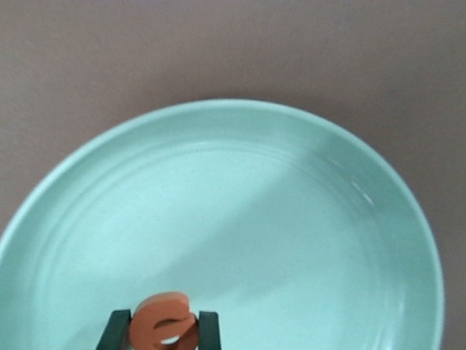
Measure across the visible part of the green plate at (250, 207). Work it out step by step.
True size ≈ 18.2 cm
Edge pixels: (11, 221), (441, 282)
Size in pixels = √((441 - 11)² + (282 - 221)²) = 434 px
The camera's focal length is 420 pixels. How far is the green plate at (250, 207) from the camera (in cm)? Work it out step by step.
Distance from the camera = focal length · true size / size in pixels = 420 · 18.2 / 434 = 17.6 cm
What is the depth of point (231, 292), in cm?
19.7
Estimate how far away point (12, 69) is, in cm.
17.5
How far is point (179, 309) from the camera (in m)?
0.150
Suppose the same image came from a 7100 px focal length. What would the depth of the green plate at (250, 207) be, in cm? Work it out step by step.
Distance from the camera = focal length · true size / size in pixels = 7100 · 18.2 / 434 = 297.7 cm
